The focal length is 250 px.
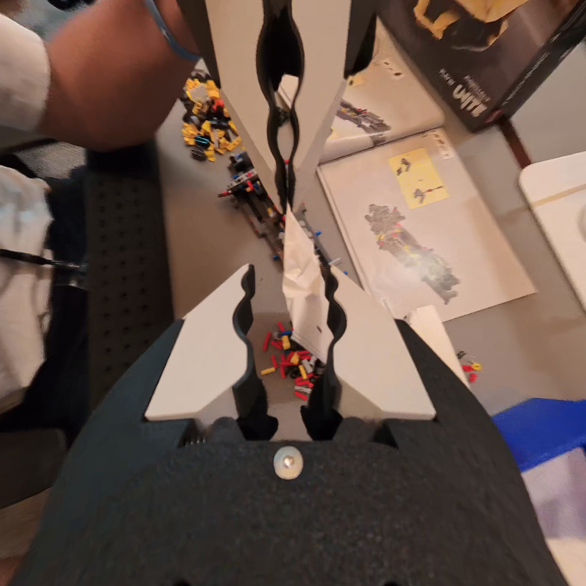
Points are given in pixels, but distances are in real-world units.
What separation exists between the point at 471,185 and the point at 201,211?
1.225 feet

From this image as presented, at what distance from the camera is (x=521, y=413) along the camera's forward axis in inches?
9.74

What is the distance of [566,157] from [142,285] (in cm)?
58.9

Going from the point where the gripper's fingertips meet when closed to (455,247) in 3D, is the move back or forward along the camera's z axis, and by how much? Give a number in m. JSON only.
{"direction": "forward", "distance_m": 0.163}

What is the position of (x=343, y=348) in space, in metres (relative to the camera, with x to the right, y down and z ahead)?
(0.017, 0.018, 0.081)

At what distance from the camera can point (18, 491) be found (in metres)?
0.296

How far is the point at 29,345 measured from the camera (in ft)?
1.088

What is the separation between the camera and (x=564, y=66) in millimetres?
373

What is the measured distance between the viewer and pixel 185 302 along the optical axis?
0.320 meters

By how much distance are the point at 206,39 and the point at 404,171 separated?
12.13 inches

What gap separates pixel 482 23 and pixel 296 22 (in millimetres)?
353

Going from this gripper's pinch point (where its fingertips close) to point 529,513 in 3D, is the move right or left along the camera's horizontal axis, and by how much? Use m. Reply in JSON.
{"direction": "right", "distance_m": 0.045}

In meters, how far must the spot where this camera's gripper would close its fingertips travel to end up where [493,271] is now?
0.294

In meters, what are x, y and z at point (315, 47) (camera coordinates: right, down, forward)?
(0.010, -0.108, 0.108)

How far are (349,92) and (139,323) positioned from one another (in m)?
0.443

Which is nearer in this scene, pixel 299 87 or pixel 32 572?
pixel 32 572

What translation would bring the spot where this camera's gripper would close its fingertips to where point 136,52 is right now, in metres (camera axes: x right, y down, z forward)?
(-0.150, -0.217, 0.086)

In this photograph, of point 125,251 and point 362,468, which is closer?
point 362,468

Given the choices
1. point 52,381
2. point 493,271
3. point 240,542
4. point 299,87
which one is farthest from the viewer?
point 52,381

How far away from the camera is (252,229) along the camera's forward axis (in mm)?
339

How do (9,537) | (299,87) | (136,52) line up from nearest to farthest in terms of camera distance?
1. (299,87)
2. (136,52)
3. (9,537)

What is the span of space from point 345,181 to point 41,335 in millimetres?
474

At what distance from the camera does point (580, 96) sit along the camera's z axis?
36.0 centimetres

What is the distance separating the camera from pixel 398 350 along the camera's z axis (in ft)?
0.262

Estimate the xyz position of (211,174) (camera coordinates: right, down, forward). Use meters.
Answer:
(-0.120, -0.175, 0.362)

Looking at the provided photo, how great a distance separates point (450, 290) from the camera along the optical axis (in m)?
0.303

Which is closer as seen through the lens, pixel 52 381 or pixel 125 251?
pixel 125 251
